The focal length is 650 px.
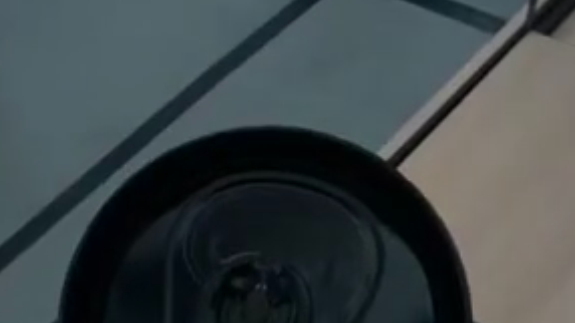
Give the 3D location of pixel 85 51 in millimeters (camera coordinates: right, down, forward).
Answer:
(-695, -376, 2228)

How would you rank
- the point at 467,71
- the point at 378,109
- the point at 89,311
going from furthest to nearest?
1. the point at 378,109
2. the point at 467,71
3. the point at 89,311

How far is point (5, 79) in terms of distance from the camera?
216.1 centimetres

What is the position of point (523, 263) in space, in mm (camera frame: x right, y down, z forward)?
(157, 70, 449)

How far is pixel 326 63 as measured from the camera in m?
2.148

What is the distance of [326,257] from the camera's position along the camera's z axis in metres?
0.090

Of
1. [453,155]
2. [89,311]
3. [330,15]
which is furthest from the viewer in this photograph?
[330,15]

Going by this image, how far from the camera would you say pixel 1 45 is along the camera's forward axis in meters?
2.301

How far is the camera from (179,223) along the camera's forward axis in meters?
0.092

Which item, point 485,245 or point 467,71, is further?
point 467,71

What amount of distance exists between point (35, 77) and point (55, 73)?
69mm

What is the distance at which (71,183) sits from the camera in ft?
5.898

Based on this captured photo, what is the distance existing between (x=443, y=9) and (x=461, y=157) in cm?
185.0

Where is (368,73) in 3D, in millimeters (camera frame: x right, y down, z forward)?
(243, -266, 2091)

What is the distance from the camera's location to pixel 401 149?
55.7 cm

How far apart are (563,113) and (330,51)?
168.3 cm

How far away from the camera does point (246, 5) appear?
236.5cm

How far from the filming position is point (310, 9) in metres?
2.353

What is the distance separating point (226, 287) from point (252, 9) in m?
2.321

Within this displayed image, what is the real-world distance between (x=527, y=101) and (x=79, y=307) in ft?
1.672

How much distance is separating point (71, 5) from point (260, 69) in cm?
80.6

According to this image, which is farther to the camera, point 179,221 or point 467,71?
point 467,71

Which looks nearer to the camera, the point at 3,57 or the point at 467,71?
the point at 467,71
